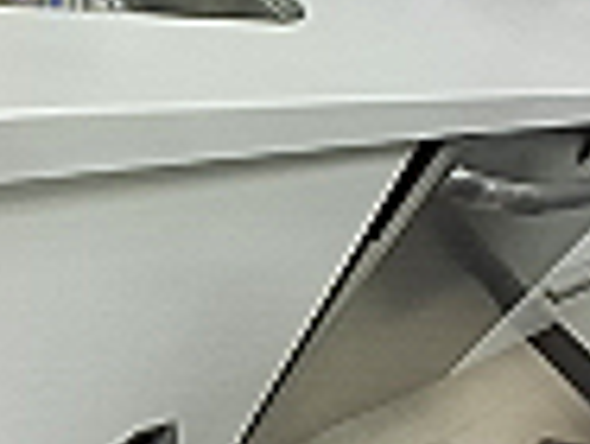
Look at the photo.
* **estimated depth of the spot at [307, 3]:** 19 inches
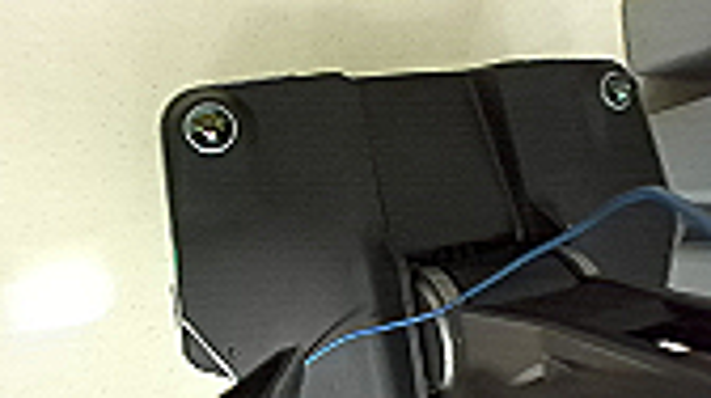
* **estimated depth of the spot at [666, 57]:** 33 inches
